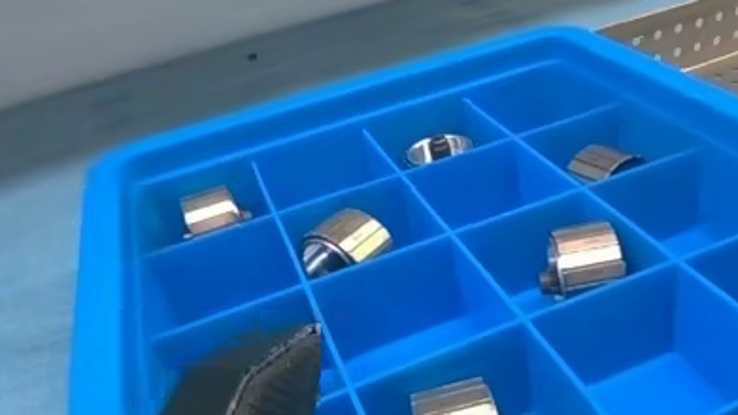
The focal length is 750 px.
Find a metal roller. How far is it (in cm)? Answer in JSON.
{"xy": [582, 251], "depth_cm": 24.8}
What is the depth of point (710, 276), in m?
0.237
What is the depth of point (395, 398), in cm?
21.0
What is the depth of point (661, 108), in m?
0.305
